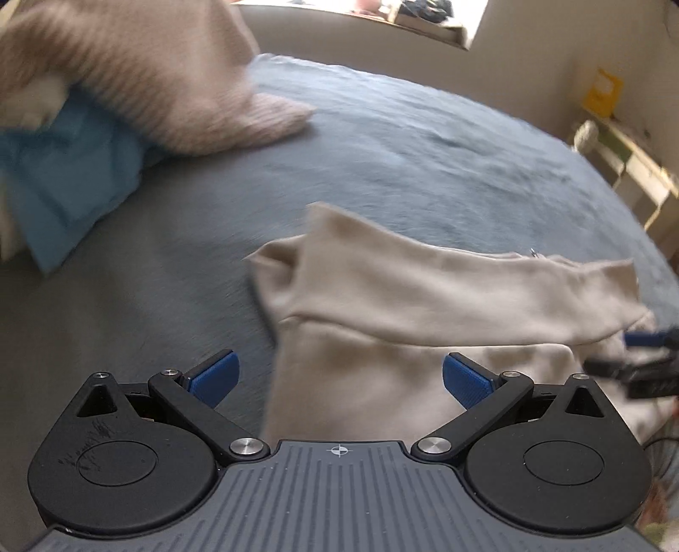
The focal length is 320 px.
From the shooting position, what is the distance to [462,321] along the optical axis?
20.2 centimetres

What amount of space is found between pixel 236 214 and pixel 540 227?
381 millimetres

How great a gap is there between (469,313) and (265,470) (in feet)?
0.614

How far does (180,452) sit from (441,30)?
69.60 inches

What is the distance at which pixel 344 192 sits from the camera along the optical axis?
12.15 inches

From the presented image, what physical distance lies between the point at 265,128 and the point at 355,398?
32.3 cm

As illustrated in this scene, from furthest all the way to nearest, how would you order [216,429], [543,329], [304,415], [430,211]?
[430,211], [543,329], [304,415], [216,429]

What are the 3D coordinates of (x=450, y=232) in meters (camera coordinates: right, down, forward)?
(0.111, -0.049, 0.307)

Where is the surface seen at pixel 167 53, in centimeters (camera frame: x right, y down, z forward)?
(-16.4, -21.5, 21.0)

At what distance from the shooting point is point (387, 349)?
0.174 meters

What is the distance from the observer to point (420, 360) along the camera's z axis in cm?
17.7

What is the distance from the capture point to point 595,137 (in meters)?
0.811

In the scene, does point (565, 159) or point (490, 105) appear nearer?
point (565, 159)

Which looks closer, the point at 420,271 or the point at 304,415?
the point at 304,415

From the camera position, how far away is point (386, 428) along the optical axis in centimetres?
15.3

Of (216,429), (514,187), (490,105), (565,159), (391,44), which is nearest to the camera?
(216,429)

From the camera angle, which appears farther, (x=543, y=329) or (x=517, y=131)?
(x=517, y=131)

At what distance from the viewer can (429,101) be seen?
2.037ft

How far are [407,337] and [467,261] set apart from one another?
99 millimetres

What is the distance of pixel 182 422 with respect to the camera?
0.070 m

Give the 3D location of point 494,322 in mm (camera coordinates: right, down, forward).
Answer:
(109, 30, 206)

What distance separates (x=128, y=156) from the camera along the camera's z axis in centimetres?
24.1

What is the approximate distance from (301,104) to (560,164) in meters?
0.641
